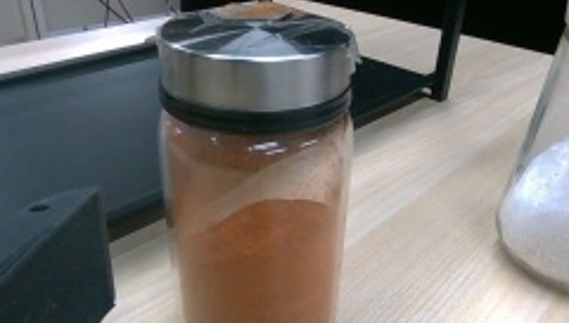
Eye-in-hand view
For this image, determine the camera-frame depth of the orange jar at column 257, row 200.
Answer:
14.9 centimeters
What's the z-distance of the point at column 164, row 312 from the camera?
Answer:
19.9 centimeters
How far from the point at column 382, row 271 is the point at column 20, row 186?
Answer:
18.7 centimeters
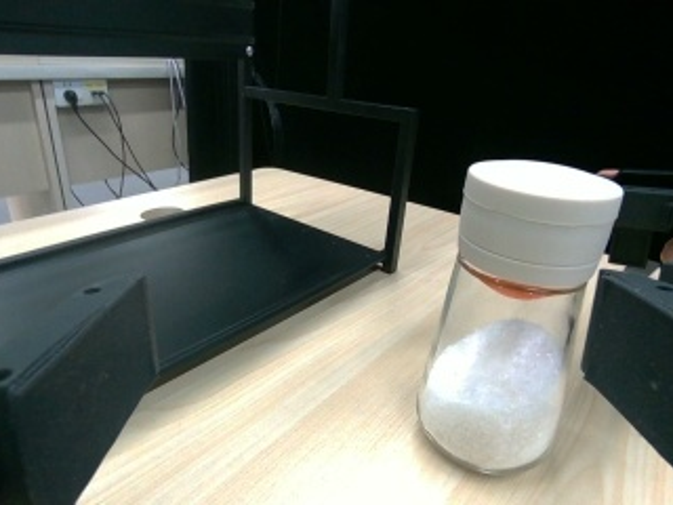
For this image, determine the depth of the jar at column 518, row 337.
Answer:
18.7 centimeters
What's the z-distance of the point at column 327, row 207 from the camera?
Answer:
56.4 centimeters
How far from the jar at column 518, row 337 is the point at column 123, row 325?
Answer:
15.7 centimeters
